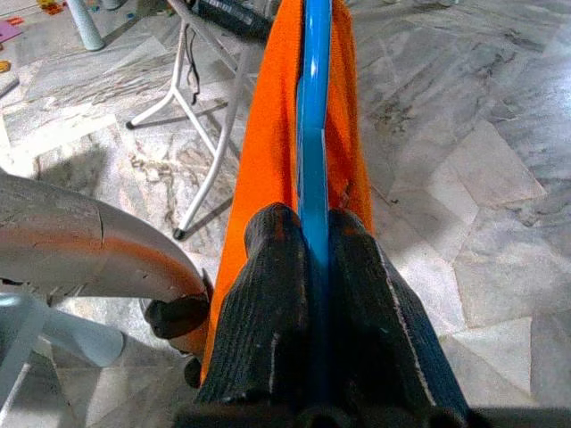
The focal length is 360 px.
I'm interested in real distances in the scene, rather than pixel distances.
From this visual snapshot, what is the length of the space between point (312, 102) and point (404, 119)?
1225mm

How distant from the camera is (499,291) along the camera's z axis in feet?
2.805

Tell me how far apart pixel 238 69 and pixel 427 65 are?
2.968 feet

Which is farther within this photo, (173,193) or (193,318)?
(173,193)

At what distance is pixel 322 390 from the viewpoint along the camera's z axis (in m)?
0.066

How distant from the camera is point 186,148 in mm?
1237

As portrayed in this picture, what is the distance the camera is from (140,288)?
40.1 cm

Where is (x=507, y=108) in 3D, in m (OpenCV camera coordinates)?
(0.750, -0.338, 1.226)

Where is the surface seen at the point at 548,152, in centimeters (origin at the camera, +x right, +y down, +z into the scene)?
(79.3, -16.6, 109.3)

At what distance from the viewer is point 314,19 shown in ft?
0.334

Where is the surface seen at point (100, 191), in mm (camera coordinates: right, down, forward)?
(-594, -53, 1151)

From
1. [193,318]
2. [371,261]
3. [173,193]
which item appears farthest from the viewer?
[173,193]

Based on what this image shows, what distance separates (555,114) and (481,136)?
280 millimetres

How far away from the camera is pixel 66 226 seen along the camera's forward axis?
0.301m

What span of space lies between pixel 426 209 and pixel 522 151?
39.4cm

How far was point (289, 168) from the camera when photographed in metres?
0.125

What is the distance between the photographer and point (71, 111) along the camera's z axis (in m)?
1.427

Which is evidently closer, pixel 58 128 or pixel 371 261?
pixel 371 261

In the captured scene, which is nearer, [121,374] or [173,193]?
[121,374]

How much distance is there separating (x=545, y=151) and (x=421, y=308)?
129.8 centimetres

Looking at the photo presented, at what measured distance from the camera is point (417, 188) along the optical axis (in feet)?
3.437

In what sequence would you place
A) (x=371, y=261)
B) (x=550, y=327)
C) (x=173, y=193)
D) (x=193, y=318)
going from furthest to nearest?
(x=173, y=193)
(x=550, y=327)
(x=193, y=318)
(x=371, y=261)

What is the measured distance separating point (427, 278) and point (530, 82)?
3.016ft
